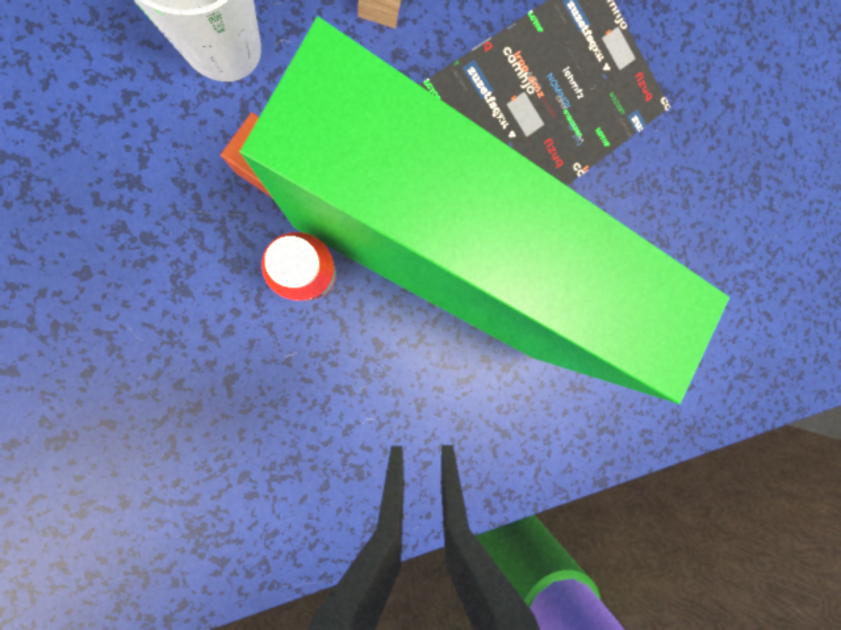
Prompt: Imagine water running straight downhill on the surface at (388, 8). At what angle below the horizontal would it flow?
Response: 90°.

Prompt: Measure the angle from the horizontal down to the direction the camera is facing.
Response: 78°.

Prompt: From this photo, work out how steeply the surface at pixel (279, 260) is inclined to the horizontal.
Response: 0°.

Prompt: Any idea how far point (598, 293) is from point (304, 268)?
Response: 0.166 m.

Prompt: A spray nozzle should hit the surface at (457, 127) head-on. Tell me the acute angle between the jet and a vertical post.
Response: 0°.

